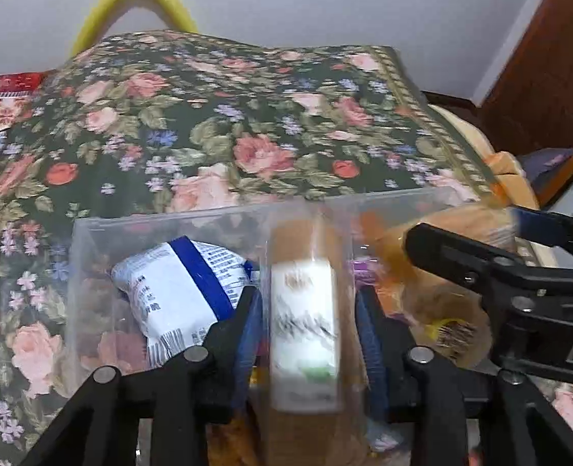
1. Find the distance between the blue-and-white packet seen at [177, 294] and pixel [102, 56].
399 millimeters
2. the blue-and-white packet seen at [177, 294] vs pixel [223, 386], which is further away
the blue-and-white packet seen at [177, 294]
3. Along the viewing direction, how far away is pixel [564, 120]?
1174 millimeters
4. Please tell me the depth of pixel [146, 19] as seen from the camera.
911 millimeters
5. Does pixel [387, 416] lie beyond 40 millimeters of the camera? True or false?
true
